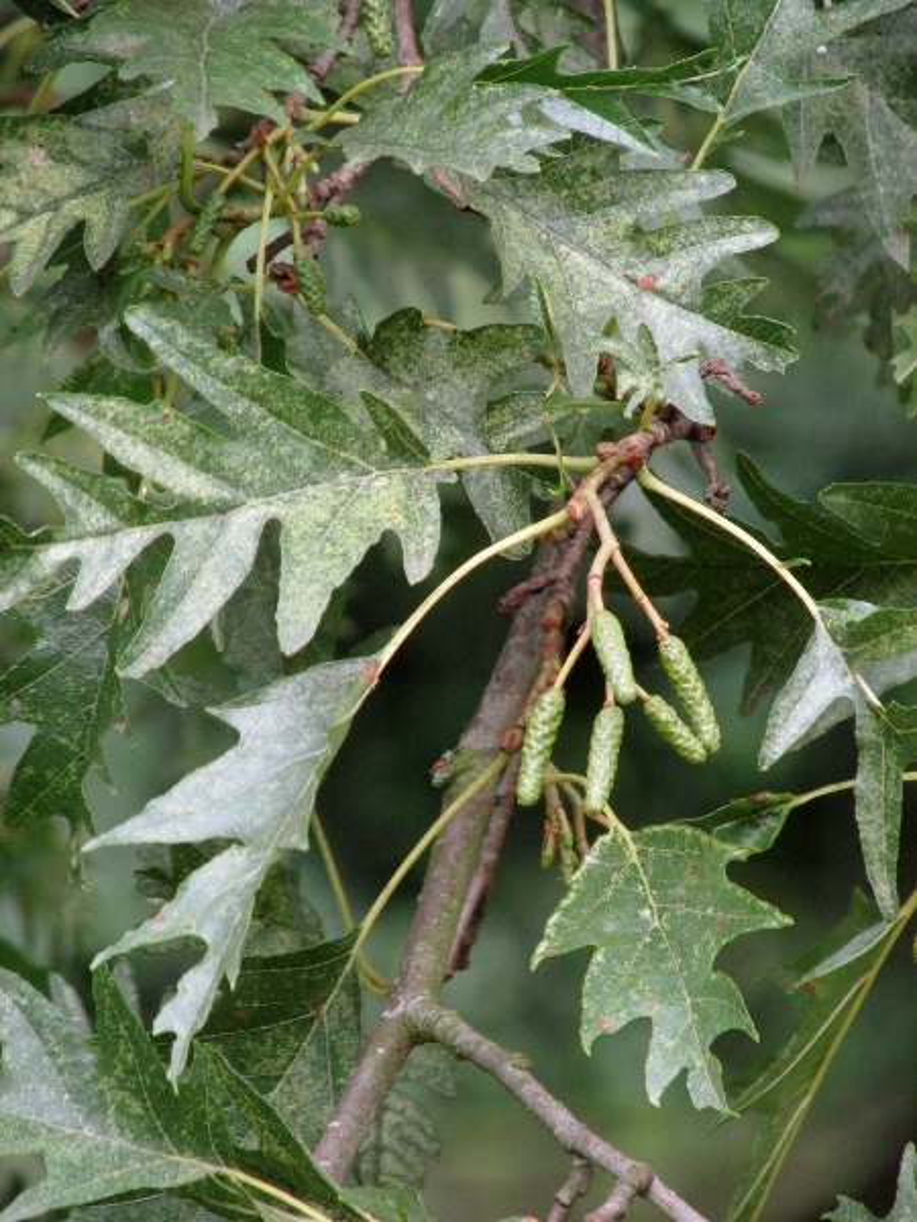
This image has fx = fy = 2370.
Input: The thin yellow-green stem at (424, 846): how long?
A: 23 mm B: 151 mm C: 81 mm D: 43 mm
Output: D
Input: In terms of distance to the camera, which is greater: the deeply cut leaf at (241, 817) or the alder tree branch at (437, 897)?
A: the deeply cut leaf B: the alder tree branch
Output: B
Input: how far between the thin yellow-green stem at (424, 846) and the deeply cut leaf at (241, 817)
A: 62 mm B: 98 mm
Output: A
